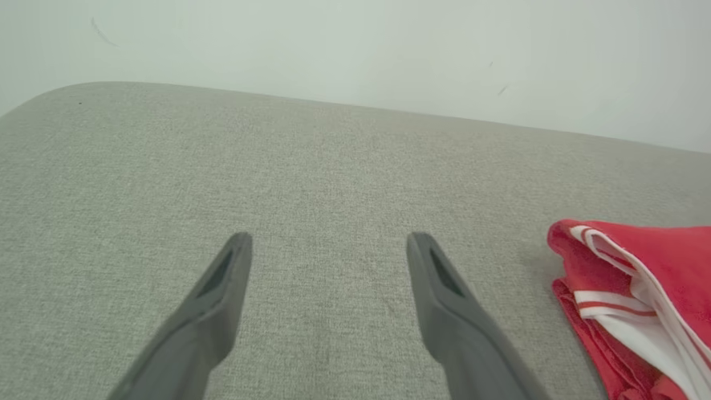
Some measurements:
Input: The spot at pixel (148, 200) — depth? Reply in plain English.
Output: The camera is separated from the spot at pixel (148, 200) by 25.0 centimeters.
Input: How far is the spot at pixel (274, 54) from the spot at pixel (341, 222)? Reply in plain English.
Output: The spot at pixel (274, 54) and the spot at pixel (341, 222) sit about 35.6 centimeters from each other.
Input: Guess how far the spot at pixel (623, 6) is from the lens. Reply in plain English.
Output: From the viewpoint of this photo, the spot at pixel (623, 6) is 53.8 centimeters away.
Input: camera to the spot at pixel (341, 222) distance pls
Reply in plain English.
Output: Measured from the camera, the spot at pixel (341, 222) is 25.7 centimeters away.
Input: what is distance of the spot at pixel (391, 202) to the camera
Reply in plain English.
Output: The spot at pixel (391, 202) is at a depth of 28.2 centimeters.
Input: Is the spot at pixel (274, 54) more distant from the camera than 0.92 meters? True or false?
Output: False
